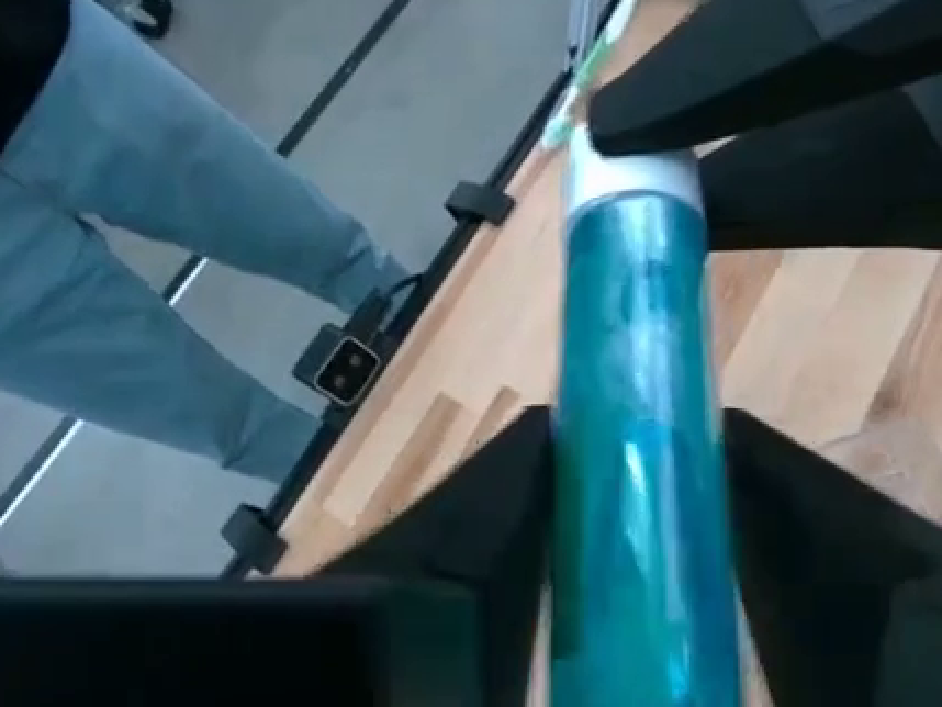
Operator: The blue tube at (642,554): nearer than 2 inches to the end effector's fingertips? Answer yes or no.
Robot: yes
